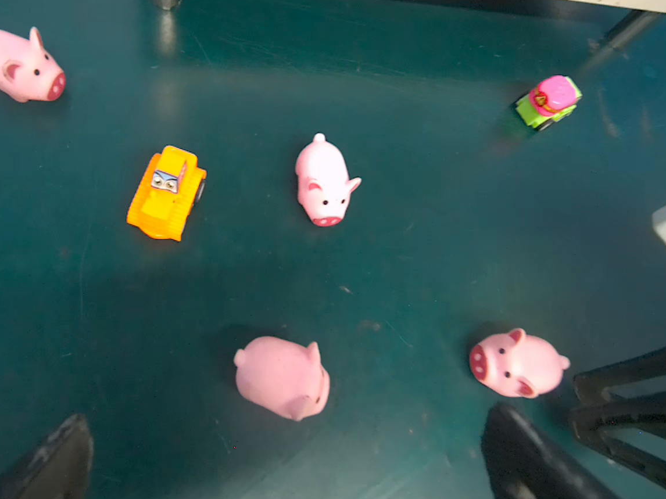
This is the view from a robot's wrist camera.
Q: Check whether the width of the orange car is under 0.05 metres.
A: yes
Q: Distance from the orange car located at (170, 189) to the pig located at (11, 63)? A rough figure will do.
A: 0.11 metres
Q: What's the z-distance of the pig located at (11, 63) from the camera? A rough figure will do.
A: 0.20 metres
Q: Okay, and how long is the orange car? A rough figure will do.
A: 0.05 metres
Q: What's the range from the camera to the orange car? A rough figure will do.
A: 0.20 metres
